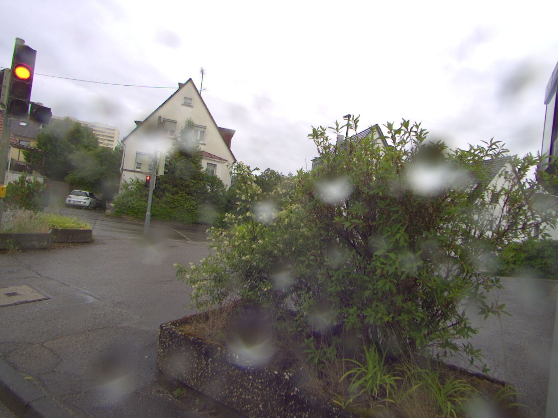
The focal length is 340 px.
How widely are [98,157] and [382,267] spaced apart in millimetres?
33071

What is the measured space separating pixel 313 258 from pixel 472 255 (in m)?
1.28

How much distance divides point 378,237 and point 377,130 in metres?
0.72

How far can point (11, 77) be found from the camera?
5572 millimetres

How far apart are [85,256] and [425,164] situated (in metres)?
7.25

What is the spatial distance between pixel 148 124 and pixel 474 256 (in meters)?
28.2

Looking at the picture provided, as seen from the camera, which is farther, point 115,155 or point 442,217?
point 115,155

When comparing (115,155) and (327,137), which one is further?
(115,155)

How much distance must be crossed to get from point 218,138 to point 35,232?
2200 cm

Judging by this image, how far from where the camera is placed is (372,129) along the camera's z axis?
2.59 metres

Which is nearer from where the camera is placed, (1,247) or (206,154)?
(1,247)

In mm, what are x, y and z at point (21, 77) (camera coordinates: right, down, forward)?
(-3966, -1954, 5585)

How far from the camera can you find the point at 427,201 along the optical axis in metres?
1.89

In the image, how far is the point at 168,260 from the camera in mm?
7916

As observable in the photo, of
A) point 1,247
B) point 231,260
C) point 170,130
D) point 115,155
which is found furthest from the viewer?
point 115,155

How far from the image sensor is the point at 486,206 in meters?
2.29

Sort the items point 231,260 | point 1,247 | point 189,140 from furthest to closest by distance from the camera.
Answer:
point 189,140, point 231,260, point 1,247

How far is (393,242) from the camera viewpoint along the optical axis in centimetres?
201

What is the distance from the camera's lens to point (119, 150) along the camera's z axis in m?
32.2

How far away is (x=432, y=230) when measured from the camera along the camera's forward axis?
1.99 metres

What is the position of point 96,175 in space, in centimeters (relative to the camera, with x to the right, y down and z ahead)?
(-1535, -272, 2993)

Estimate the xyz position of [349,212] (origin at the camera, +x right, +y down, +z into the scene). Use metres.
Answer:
(0.50, 0.02, 2.43)

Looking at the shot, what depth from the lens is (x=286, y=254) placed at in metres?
3.12
